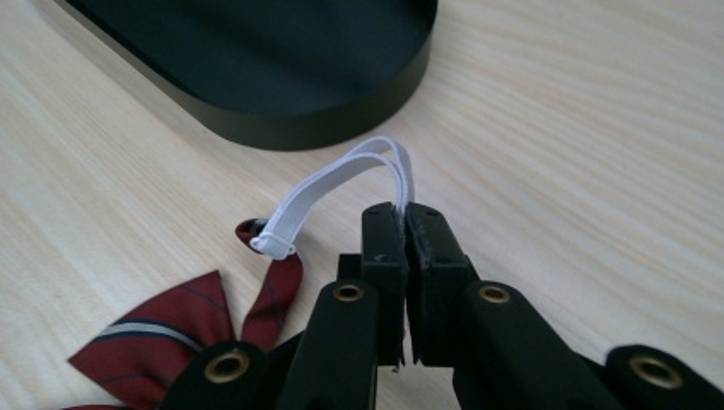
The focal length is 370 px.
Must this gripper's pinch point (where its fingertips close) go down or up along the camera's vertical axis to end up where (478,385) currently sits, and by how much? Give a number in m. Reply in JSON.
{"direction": "down", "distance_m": 0.025}

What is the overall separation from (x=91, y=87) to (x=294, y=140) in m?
0.131

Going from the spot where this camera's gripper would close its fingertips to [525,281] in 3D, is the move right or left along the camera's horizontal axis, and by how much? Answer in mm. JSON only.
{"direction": "right", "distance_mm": 61}

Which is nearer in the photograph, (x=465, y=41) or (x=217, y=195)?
(x=217, y=195)

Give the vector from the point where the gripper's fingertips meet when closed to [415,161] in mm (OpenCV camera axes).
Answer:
(18, -28, 72)

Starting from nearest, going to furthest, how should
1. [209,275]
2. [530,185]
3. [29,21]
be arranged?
[209,275], [530,185], [29,21]

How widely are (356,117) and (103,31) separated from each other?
0.473 ft

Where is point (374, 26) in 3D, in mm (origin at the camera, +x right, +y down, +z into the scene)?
(8, -106, 221)

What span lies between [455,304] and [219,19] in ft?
0.754

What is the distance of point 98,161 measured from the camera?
0.190m

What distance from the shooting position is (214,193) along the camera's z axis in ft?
0.590

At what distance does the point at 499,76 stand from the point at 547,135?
0.146 feet

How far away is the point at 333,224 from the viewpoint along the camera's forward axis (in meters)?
0.171

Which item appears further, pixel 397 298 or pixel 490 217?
pixel 490 217

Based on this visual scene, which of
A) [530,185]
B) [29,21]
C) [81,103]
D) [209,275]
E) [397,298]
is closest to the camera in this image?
[397,298]

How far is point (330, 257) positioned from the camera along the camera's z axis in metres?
0.164

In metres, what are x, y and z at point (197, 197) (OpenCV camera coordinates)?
(-0.079, -0.004, 0.179)

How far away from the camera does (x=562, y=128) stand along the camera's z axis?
0.626 feet

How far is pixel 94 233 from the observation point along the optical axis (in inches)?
6.80

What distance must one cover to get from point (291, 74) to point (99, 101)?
0.108m

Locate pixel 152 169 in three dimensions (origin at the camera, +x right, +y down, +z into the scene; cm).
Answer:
(-10.5, -1.8, 18.6)

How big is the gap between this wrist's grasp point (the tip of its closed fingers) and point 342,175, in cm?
3.0

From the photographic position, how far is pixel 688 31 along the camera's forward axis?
0.714ft

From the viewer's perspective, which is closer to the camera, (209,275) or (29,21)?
(209,275)

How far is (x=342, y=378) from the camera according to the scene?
50mm

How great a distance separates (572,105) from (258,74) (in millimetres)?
172

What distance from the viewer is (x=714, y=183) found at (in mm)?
176
